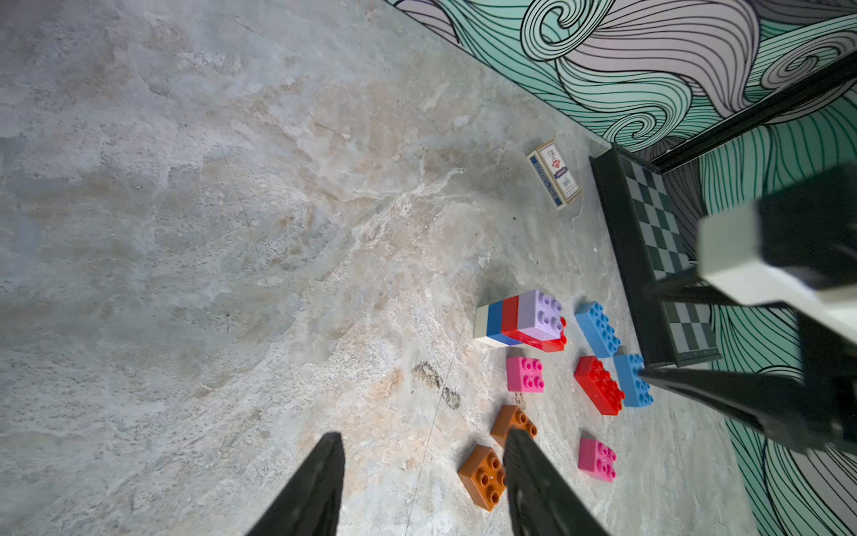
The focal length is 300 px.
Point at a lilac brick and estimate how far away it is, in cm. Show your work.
Location: (540, 309)
Edges: (540, 291), (540, 340)
Apparent size = 340 - 291 = 49 px
Real size: about 4.1 cm
Depth = focal length * real size / apparent size = 300 * 4.1 / 49 = 25.1 cm
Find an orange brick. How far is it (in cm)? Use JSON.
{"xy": [480, 473], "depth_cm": 24.9}
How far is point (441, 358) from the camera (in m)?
0.283
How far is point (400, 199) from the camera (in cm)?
31.2
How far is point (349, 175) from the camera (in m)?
0.289
